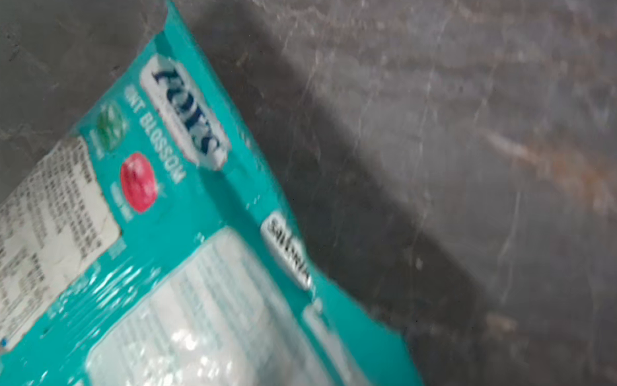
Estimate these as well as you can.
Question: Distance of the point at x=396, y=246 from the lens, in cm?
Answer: The depth is 12.5 cm.

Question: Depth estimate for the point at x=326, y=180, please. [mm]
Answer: Close to 136 mm.

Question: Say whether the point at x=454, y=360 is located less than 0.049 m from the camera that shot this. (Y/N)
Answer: N

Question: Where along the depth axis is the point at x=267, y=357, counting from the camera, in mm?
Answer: Depth: 107 mm.

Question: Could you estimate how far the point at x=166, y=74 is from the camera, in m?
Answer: It's roughly 0.139 m from the lens.

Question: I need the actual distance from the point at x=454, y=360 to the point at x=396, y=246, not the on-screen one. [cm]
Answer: Looks like 3.2 cm.

